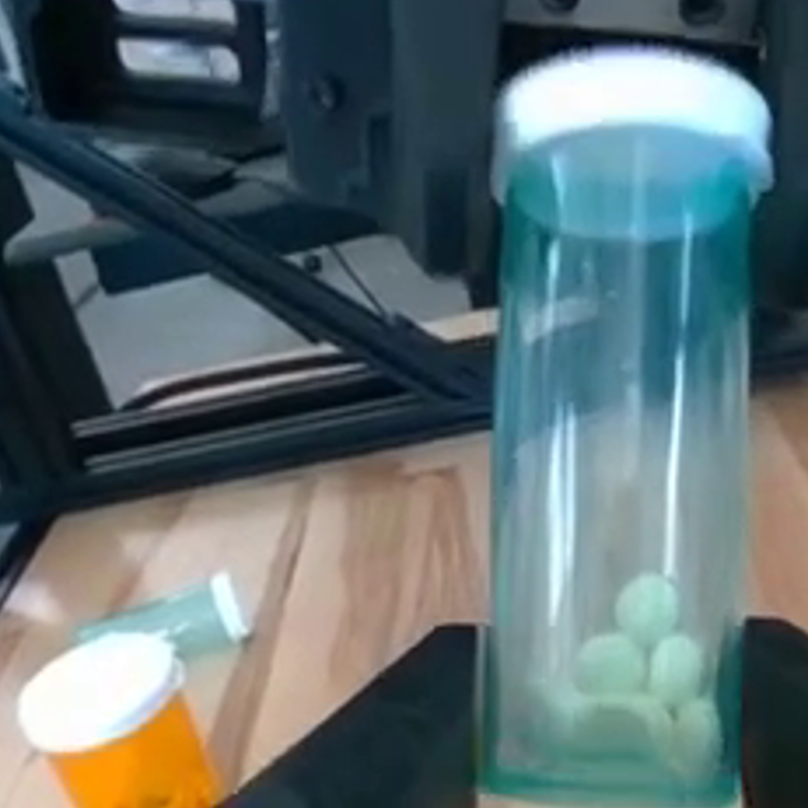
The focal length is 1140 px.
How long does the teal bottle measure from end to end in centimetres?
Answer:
roughly 6.9 centimeters
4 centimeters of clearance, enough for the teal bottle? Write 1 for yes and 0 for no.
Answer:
1
